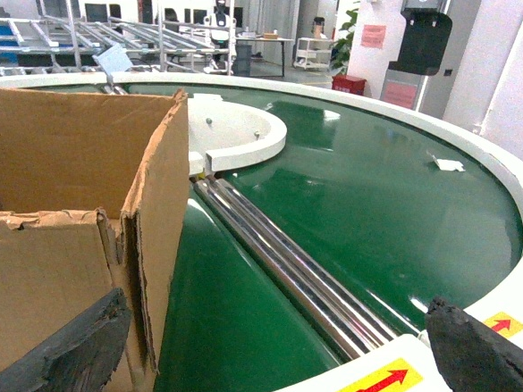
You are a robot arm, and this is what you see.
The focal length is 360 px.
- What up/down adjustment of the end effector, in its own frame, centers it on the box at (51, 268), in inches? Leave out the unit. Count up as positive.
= -1.8
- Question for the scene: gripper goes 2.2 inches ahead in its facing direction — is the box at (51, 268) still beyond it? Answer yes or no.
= Yes
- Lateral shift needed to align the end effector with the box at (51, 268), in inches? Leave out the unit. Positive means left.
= 4.3
